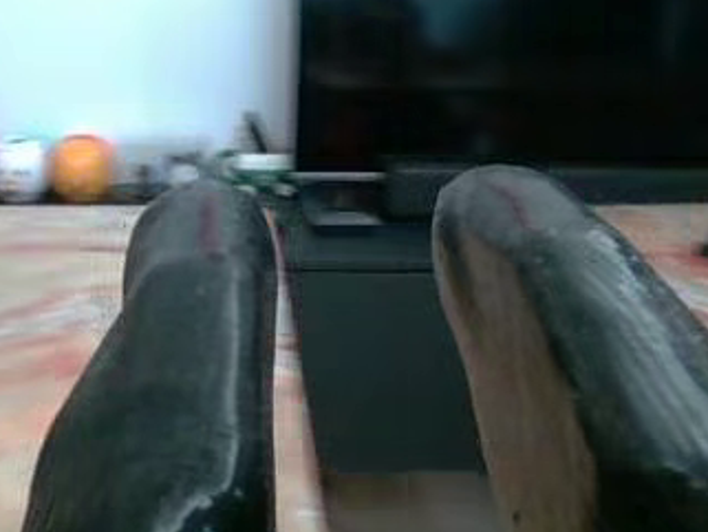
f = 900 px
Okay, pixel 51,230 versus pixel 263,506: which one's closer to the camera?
Pixel 263,506

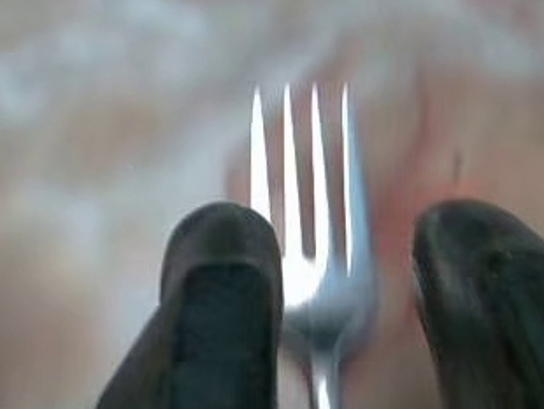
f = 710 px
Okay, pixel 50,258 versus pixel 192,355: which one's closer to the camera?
Pixel 192,355

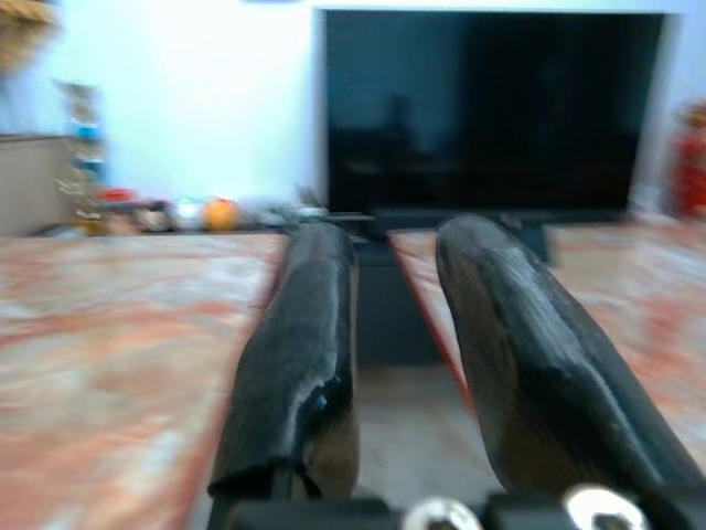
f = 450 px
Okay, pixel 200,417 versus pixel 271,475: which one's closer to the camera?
Pixel 271,475

